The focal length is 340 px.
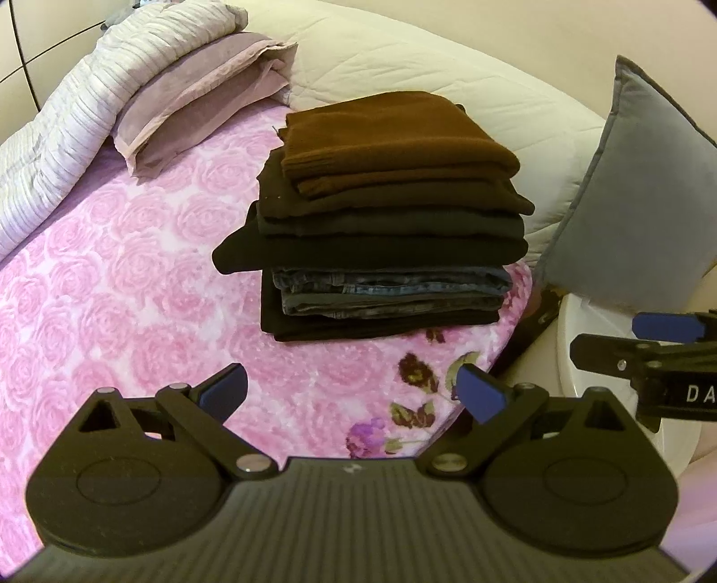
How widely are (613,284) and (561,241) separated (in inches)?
4.48

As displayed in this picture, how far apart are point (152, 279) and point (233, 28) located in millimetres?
539

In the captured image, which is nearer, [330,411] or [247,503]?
[247,503]

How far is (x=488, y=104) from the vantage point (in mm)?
441

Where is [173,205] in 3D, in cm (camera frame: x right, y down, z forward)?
(-31.0, -17.8, 54.9)

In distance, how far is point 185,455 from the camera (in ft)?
0.208

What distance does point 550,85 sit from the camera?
1.355 ft

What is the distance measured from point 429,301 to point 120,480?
0.387 metres

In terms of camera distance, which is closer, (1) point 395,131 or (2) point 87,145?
(1) point 395,131

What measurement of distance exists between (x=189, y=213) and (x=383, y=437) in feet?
1.540

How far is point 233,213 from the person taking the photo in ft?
1.772

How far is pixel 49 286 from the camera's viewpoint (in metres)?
0.453

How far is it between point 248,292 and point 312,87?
1.507 ft

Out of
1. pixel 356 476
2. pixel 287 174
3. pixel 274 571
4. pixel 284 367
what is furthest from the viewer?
pixel 284 367

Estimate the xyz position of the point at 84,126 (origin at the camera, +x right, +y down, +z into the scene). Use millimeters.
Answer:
(-500, -340, 449)

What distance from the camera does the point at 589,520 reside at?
0.132ft

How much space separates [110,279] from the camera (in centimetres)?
46.9

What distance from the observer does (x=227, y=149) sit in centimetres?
62.5

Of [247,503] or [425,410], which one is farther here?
[425,410]

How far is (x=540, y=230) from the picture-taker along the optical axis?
48.0 cm

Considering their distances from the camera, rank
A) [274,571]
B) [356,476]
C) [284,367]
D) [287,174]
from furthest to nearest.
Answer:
[284,367] → [287,174] → [356,476] → [274,571]

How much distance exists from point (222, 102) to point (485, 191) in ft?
1.852

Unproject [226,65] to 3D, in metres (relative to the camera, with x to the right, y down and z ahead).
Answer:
(-0.234, -0.468, 0.529)
